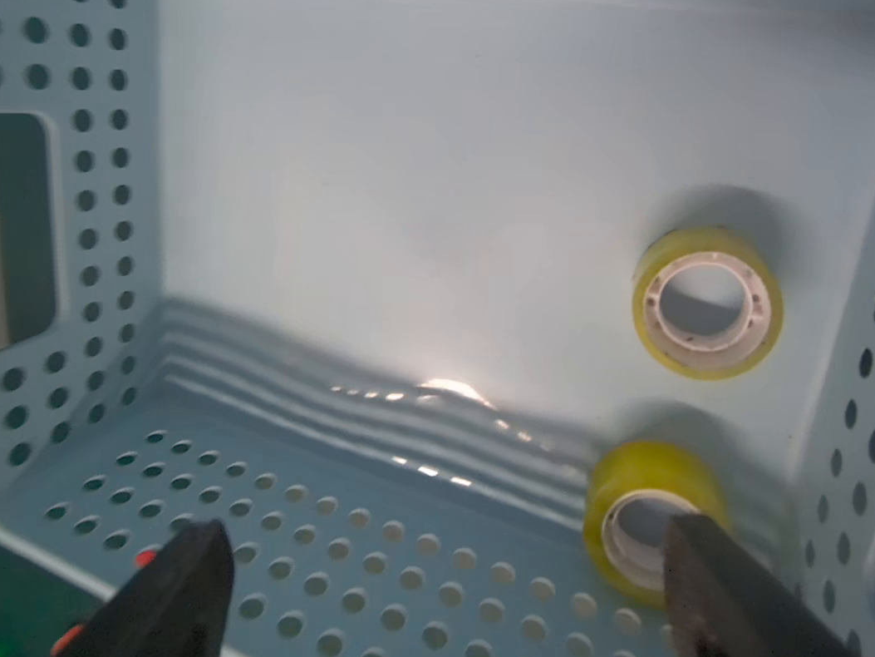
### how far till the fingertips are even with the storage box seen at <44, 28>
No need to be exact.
Something like 141 mm.

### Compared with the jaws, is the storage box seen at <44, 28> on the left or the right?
That's left.

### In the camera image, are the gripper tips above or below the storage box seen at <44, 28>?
The gripper tips appear below the storage box seen at <44, 28> in the camera image.

